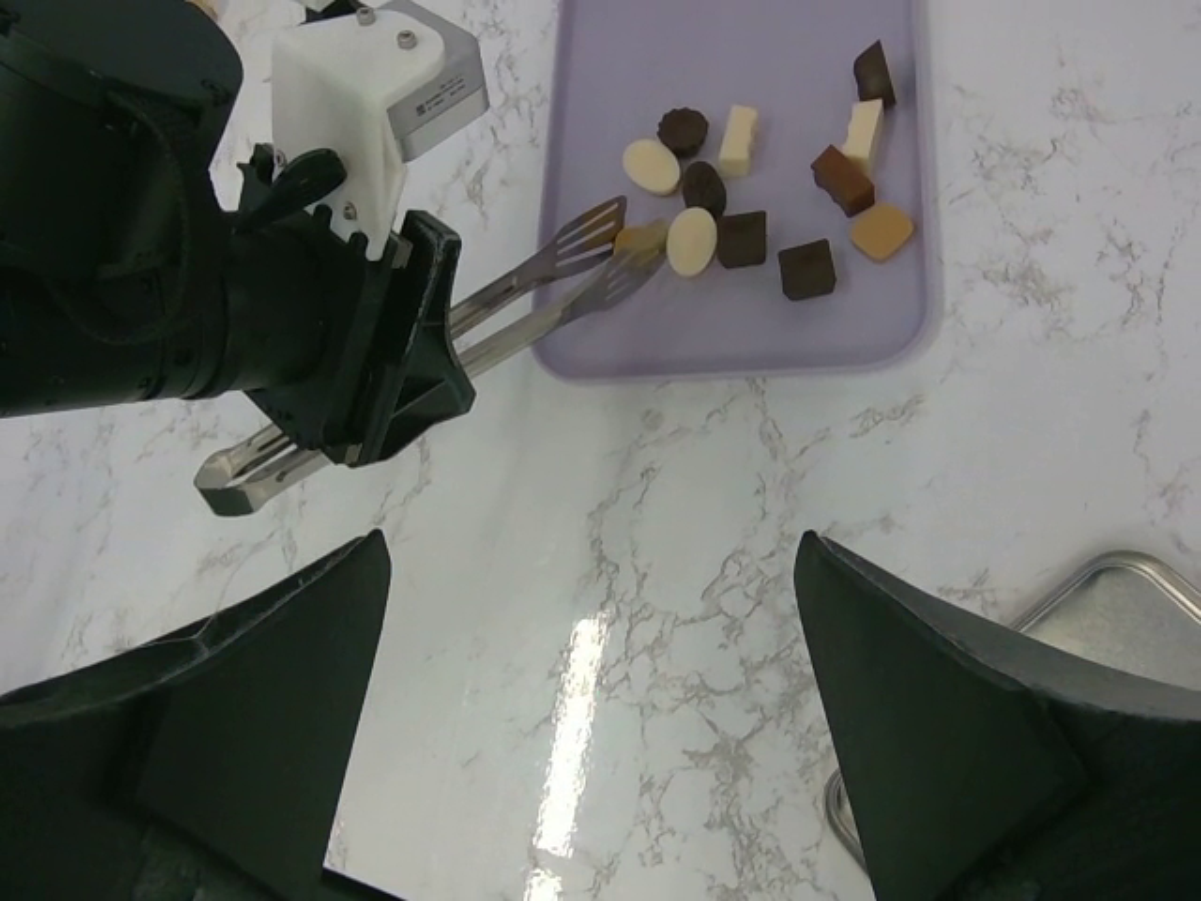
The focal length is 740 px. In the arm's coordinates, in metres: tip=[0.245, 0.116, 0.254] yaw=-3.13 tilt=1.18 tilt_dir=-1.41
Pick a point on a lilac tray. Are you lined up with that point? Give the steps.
Lilac tray: pixel (635, 57)
Spot straight below the gripper: (751, 620)
Gap right in the image ≈ -0.050 m
Gap up in the image ≈ 0.358 m
Image right, in the arm's axes = (cos(yaw), sin(yaw)) = (cos(-3.13), sin(-3.13)) = (-1.000, -0.012)
Image up, in the arm's axes = (-sin(yaw), cos(yaw)) = (0.012, -1.000)
Move = gap right × image right + gap up × image up = -0.050 × (-1.000, -0.012) + 0.358 × (0.012, -1.000) = (0.054, -0.357) m
Goal = tip + move = (0.245, 0.116) + (0.054, -0.357) = (0.299, -0.241) m
Distance to move = √(0.054² + (-0.357)²) = 0.361 m
Lined up (within 0.02 m)? 0.361 ≥ 0.02, so no
